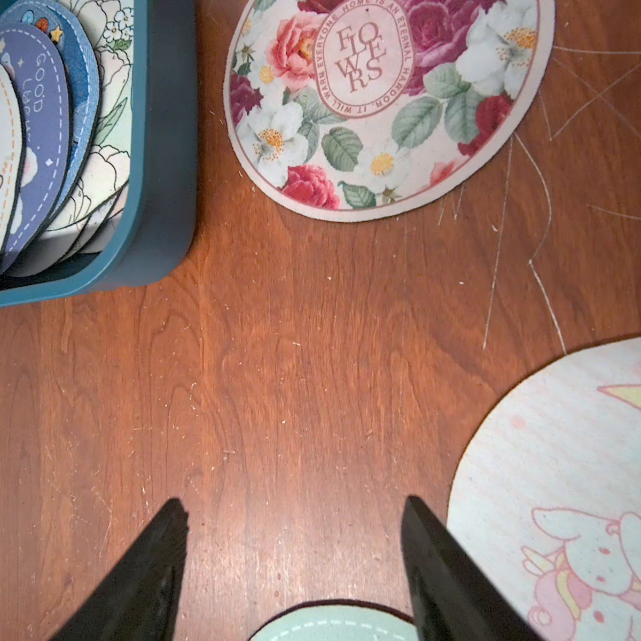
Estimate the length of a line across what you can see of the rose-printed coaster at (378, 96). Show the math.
Actual size ~ 17.0 cm
Edge pixels: (225, 110), (526, 110)
Size in the image = 526 - 225 = 301 px
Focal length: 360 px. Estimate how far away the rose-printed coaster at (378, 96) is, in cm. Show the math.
Depth = focal length * actual size / size in the image = 360 * 17.0 / 301 = 20.3 cm
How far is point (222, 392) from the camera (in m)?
0.223
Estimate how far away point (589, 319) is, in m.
0.163
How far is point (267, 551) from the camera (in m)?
0.208
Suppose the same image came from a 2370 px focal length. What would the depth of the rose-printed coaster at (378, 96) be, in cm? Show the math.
Depth = focal length * actual size / size in the image = 2370 * 17.0 / 301 = 133.9 cm
